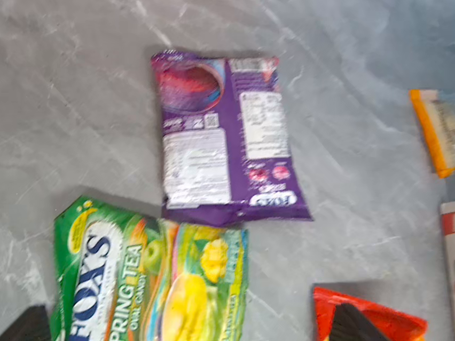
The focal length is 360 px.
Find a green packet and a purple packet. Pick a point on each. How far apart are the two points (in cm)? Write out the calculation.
Green packet: pixel (153, 277), depth ≈ 27.7 cm
Purple packet: pixel (230, 177), depth ≈ 32.3 cm
Difference across the image ≈ 9.2 cm
Depth difference = 32.3 - 27.7 = 4.6 cm
Straight-line distance = √(difference across the image² + depth difference²) = √(9.2² + 4.6²) = 10.3 cm
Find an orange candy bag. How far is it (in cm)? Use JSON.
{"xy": [405, 328], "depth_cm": 28.2}
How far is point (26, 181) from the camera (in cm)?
31.4
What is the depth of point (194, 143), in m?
0.323
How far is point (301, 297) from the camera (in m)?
0.321
